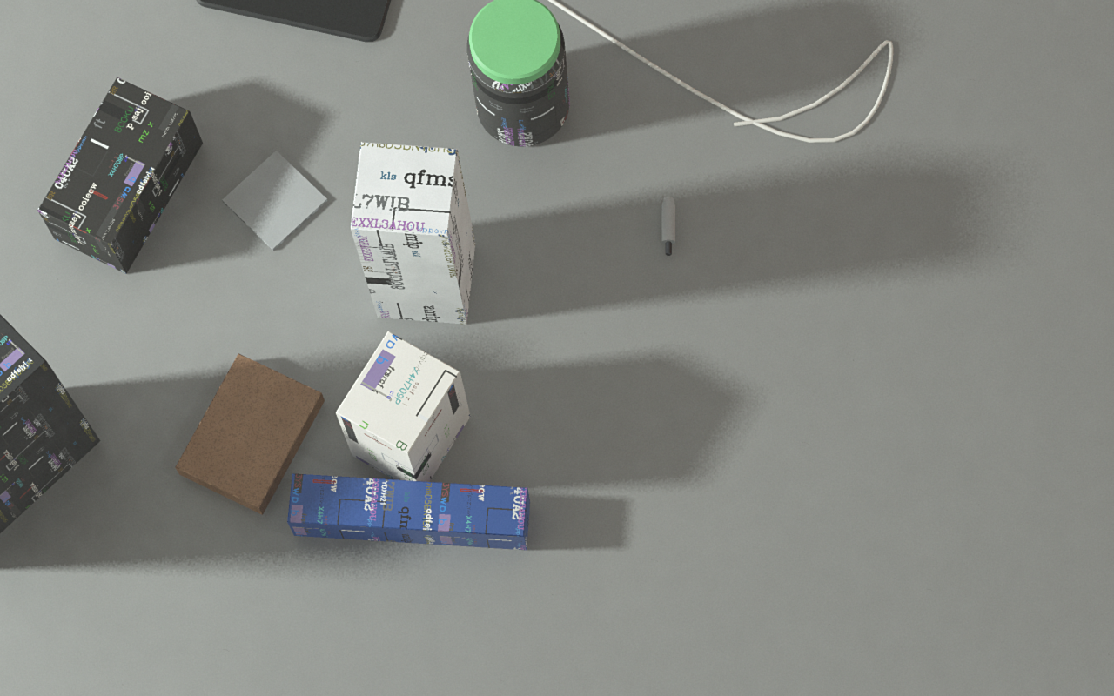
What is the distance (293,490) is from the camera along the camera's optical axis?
7.398 ft

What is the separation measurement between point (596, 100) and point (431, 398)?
0.339 meters

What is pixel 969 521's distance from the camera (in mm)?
2273

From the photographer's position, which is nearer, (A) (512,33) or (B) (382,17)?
(A) (512,33)

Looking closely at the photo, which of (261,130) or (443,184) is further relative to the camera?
(261,130)

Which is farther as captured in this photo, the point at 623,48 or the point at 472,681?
the point at 623,48

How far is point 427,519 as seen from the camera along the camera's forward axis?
2243mm

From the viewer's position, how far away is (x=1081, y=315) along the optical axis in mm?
2321

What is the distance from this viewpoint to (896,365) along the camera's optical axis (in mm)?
2314

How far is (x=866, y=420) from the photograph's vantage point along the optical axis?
2.301 meters

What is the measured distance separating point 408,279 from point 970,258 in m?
0.457

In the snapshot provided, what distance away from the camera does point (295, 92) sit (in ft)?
7.894

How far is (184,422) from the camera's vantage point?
2322 mm

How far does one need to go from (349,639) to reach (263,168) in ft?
1.311

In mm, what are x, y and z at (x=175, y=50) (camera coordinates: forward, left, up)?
(2422, 318, 248)

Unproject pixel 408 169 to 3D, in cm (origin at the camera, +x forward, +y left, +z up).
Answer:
(215.8, 11.0, 13.3)

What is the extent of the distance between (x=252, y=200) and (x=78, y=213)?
0.485 feet

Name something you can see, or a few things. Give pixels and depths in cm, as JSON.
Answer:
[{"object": "tile", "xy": [274, 200], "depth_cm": 237.2}, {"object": "box", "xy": [121, 175], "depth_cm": 231.4}]
